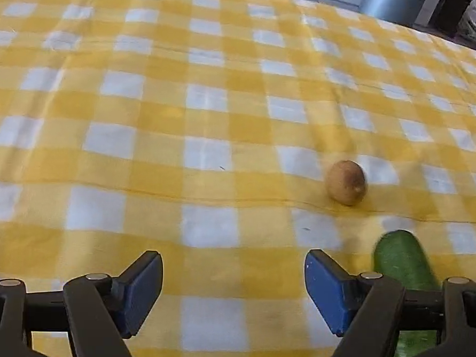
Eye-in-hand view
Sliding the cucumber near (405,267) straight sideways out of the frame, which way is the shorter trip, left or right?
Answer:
Right.
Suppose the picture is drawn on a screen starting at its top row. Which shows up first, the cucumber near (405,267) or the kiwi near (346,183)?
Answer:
The kiwi.
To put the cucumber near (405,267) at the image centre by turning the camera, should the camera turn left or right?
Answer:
Right.
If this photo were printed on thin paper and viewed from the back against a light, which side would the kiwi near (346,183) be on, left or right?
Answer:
Left.
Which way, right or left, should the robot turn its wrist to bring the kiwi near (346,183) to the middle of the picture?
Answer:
Right.
